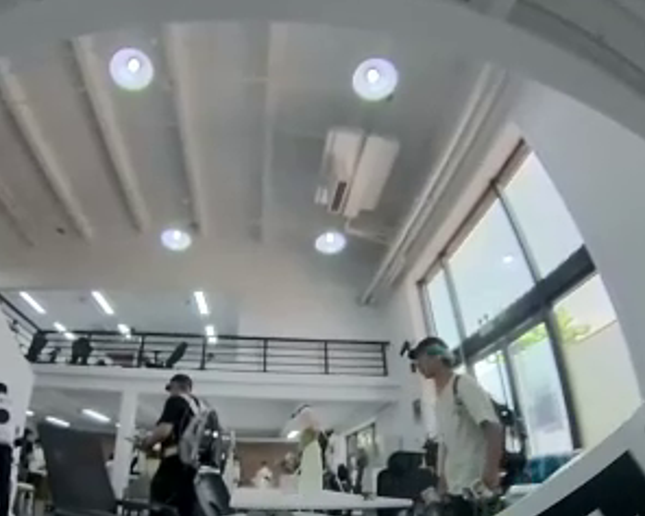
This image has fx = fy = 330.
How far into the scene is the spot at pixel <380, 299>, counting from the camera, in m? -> around 7.040 m
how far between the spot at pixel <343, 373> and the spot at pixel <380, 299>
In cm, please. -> around 186.2 cm
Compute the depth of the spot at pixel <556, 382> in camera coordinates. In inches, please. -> around 122.1 in
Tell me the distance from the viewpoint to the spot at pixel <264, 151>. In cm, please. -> around 547.8 cm
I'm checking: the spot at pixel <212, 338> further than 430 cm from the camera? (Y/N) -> Y
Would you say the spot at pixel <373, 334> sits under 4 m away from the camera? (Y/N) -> N
